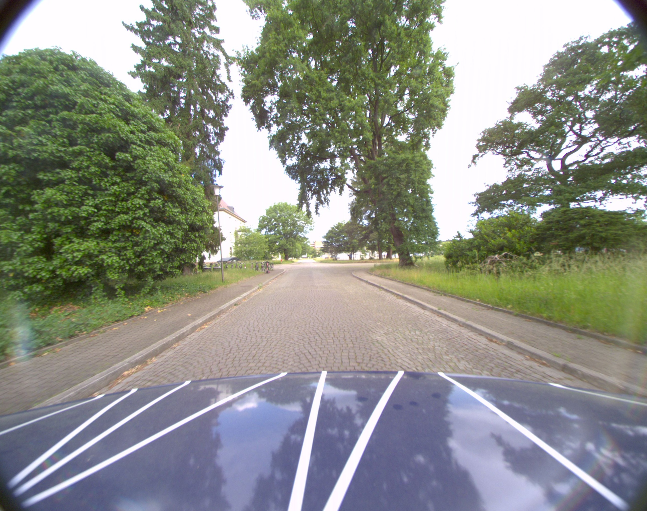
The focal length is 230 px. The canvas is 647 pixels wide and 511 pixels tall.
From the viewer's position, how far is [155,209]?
6.14m

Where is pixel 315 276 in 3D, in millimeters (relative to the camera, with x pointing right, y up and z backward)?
(-768, -1482, -18282)

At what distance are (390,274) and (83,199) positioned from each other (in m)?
14.5

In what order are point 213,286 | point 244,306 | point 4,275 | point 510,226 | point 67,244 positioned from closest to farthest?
1. point 4,275
2. point 67,244
3. point 244,306
4. point 213,286
5. point 510,226

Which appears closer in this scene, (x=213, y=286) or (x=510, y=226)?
(x=213, y=286)

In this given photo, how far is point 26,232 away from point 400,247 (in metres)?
18.7

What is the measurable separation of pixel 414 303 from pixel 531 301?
2862 mm

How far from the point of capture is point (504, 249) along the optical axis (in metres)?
12.3

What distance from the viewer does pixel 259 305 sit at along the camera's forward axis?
8397mm

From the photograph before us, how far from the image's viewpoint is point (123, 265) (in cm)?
614

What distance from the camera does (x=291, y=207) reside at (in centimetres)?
6624

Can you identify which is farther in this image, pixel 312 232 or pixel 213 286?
pixel 312 232

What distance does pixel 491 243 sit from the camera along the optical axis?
1244 cm

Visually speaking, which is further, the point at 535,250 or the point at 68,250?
the point at 535,250

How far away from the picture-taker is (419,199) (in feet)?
67.9

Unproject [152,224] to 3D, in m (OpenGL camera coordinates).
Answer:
(-5.03, 0.99, -6.63)

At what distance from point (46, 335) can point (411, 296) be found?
955 cm

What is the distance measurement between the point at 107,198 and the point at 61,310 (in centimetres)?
309

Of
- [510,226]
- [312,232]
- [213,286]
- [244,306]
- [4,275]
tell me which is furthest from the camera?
[312,232]

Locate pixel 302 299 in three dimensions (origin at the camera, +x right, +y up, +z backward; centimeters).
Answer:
(-86, -162, -892)

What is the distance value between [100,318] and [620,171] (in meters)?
26.4

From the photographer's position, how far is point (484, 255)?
1228 centimetres

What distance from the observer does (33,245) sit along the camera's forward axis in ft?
16.7
